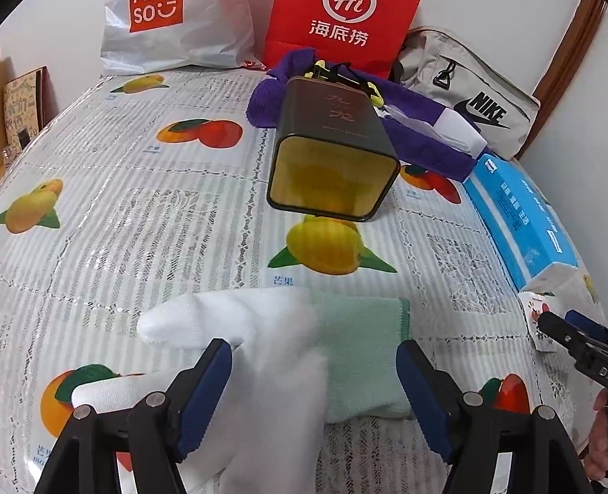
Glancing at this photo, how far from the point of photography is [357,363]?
0.130m

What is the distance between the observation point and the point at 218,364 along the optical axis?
95mm

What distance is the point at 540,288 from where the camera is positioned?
21.1cm

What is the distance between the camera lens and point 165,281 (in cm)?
14.2

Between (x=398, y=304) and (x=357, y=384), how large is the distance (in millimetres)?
53

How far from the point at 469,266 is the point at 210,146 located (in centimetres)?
25.1

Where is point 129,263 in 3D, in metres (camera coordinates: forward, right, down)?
(0.142, -0.104, 0.007)

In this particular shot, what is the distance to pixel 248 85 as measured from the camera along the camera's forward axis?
329mm

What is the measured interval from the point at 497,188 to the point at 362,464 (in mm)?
287

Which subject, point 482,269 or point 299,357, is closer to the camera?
point 299,357

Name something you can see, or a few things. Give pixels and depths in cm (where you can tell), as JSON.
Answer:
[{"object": "green cuff", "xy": [365, 356], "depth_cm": 13.3}, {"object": "purple cloth", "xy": [417, 142], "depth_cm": 27.3}, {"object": "red bag", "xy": [345, 6]}, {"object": "white Miniso bag", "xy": [174, 11]}, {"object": "open dark tin box", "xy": [331, 156], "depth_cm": 16.2}, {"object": "fruit-print tablecloth", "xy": [137, 228], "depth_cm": 15.8}]

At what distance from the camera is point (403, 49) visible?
1.349 ft

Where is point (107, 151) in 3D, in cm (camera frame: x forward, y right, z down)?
(19.7, -17.9, -9.1)

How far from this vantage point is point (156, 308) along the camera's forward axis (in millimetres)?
124

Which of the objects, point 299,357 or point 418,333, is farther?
point 418,333

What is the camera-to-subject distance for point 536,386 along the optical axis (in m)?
0.149

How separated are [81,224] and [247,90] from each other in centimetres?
26.7

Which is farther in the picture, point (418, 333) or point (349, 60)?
point (349, 60)
